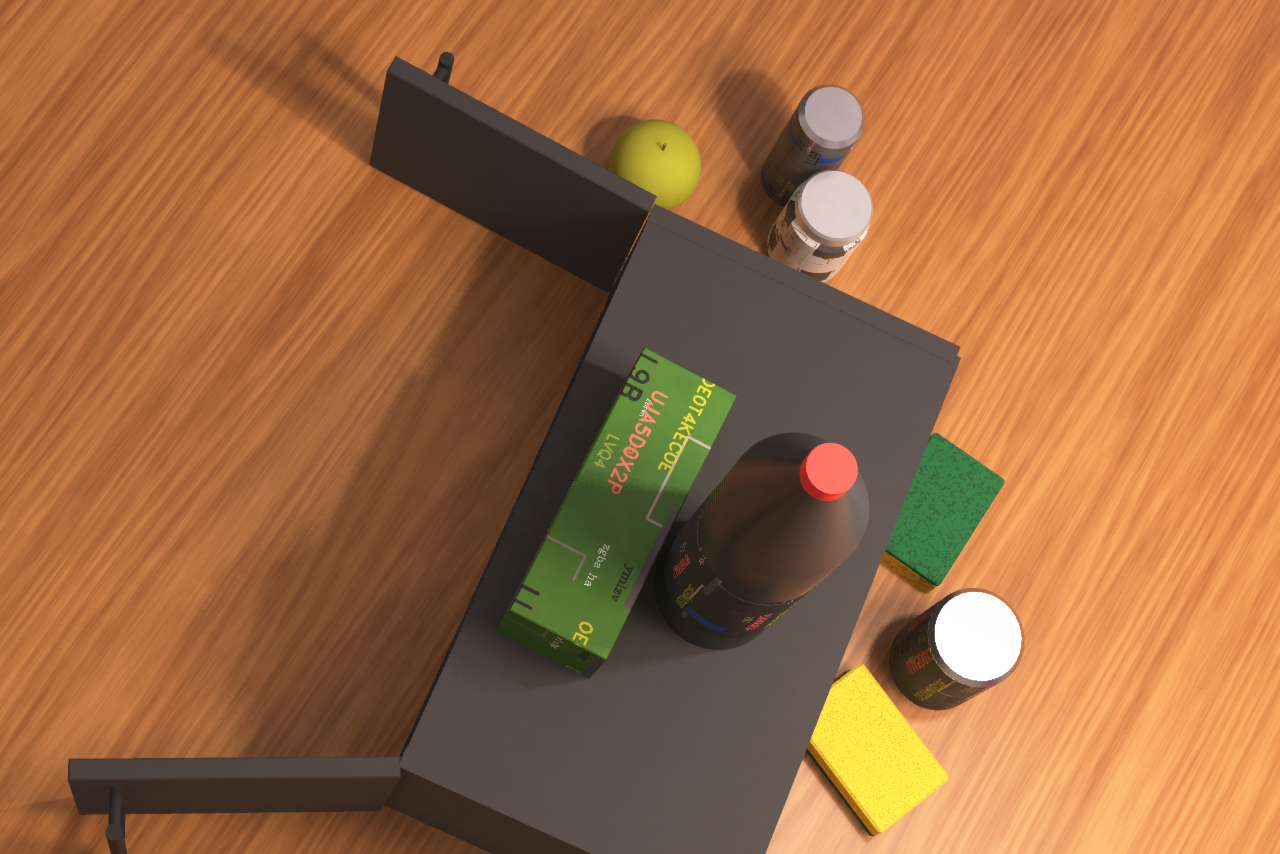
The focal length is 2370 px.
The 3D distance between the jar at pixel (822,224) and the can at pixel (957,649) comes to 1 ft.
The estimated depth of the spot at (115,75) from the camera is 6 ft.
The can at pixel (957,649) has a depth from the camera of 6 ft.
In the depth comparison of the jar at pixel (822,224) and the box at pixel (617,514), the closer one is the box.
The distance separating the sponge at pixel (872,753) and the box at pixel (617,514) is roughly 1 ft.
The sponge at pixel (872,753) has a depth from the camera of 6 ft.
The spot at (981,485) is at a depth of 6 ft.
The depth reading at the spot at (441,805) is 5 ft.
